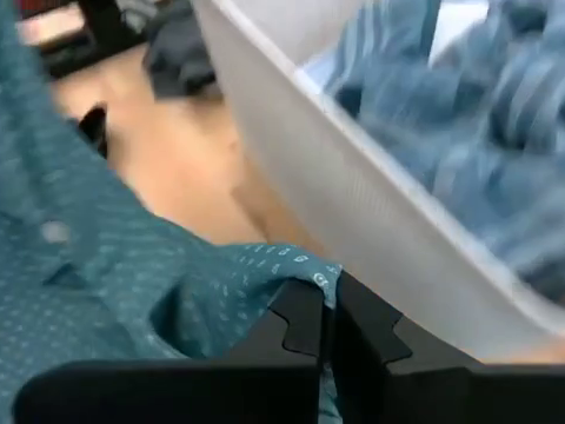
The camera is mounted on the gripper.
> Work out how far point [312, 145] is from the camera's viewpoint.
Its depth is about 23.1 cm.
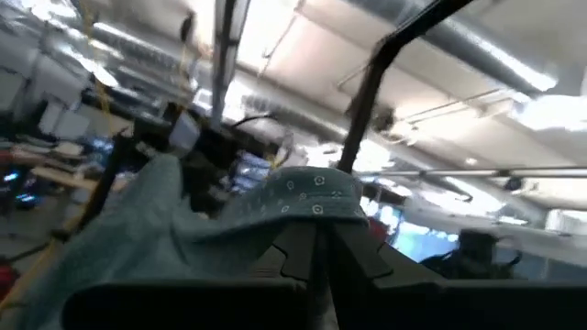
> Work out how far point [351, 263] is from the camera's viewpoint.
Its depth is about 7.1 cm.
